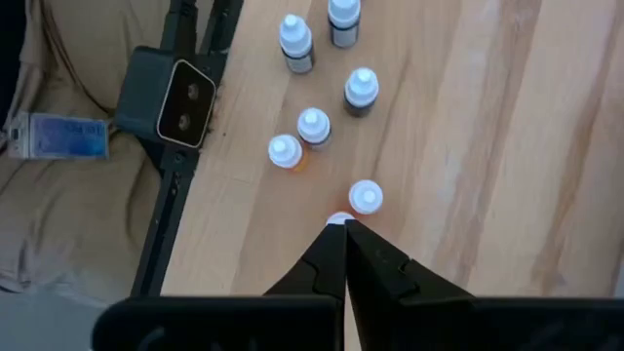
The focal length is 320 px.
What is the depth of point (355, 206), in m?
0.16
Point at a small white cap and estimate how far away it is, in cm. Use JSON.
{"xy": [365, 193], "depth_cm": 15.6}
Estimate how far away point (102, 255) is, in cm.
42.0
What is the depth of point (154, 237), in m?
0.21
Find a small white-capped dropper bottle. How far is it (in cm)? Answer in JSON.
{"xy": [295, 34], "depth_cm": 16.1}
